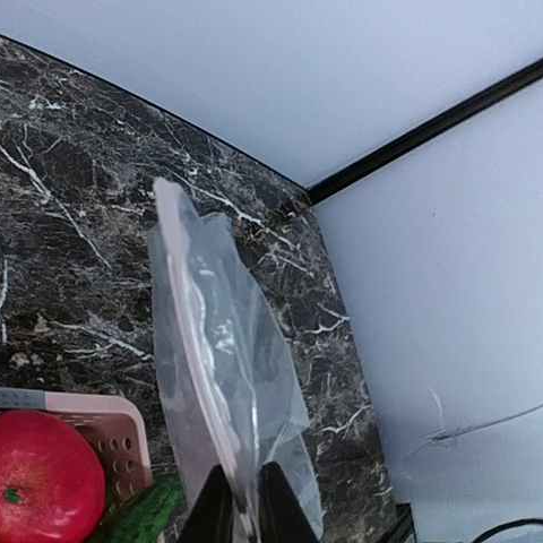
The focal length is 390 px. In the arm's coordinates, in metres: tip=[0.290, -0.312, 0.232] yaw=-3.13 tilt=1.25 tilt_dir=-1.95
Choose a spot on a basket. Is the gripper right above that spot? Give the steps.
Basket: at (109, 421)
Where the gripper would land: (77, 485)
Offset right in the image: about 0.043 m
Offset up in the image: about 0.050 m
Image right, in the arm's axes = (cos(yaw), sin(yaw)) = (cos(-3.13), sin(-3.13)) = (-1.000, -0.012)
Image up, in the arm's axes = (-sin(yaw), cos(yaw)) = (0.012, -1.000)
Move = offset right * image right + offset up * image up = 0.043 * (-1.000, -0.012) + 0.050 * (0.012, -1.000) = (-0.042, -0.051) m
Goal = tip + move = (0.290, -0.312) + (-0.042, -0.051) = (0.248, -0.363) m
Distance to move = sqrt((-0.042)^2 + (-0.051)^2) = 0.066 m
Lined up (within 0.02 m)? 0.066 >= 0.02, so no
